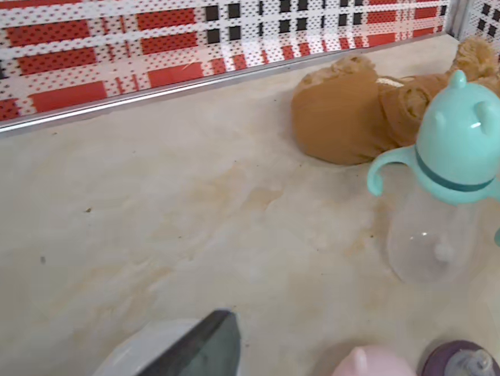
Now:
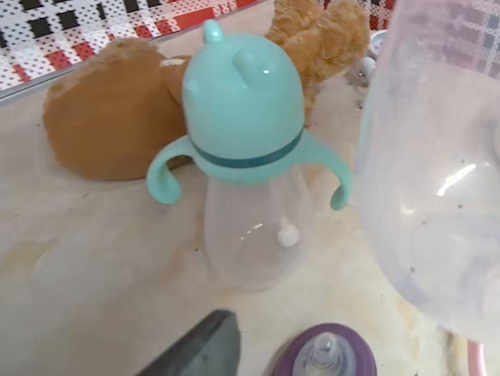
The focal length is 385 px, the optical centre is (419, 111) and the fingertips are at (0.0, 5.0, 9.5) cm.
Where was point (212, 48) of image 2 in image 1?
[458, 92]
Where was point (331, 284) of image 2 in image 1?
[473, 309]
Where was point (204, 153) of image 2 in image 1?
[426, 168]
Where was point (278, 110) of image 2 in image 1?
[491, 153]
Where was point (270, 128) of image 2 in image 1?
[480, 165]
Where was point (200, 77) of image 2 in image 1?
[447, 112]
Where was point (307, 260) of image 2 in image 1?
[456, 279]
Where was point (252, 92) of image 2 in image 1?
[481, 135]
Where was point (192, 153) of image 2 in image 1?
[413, 164]
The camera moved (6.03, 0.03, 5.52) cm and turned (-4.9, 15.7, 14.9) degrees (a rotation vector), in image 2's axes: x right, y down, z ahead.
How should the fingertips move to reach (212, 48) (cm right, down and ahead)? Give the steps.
Same point in image 1: (458, 92)
Lens distortion: small
Without the rotation = (458, 92) rotated by (4.9, -15.7, -14.9) degrees = (342, 63)
Shift in x = 342 - 212 = 130 px
Pixels from centre = 342 - 419 = -77 px
Depth = (focal length * move right - pixels from centre * move ahead) / shift = (385 * 6.03 - (-77) * 5.52) / 130 = (2321.55 - (-425.04)) / 130 = 2746.59 / 130 = 21.1 cm
Right of the camera ≈ -11.4 cm
Down from the camera ≈ -3.2 cm
From the fingertips = (right, down, depth) - fingertips = (-11.4, -3.2, 21.1) - (0.0, 5.0, 9.5) = (-11.4, -8.2, 11.6) cm
Is that point where the fingertips would close? no
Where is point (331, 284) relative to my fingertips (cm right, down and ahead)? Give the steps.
Same point in image 1: (473, 309)
Lens distortion: small
Without the rotation = (473, 309) rotated by (4.9, -15.7, -14.9) degrees = (410, 260)
Shift in x = 410 - 331 = 79 px
Pixels from centre = 410 - 419 = -9 px
Depth = (focal length * move right - pixels from centre * move ahead) / shift = (385 * 6.03 - (-9) * 5.52) / 79 = (2321.55 - (-49.68)) / 79 = 2371.23 / 79 = 30.0 cm
Right of the camera ≈ -6.9 cm
Down from the camera ≈ 12.7 cm
From the fingertips = (right, down, depth) - fingertips = (-6.9, 12.7, 30.0) - (0.0, 5.0, 9.5) = (-6.9, 7.7, 20.5) cm
Is that point where the fingertips would close? no
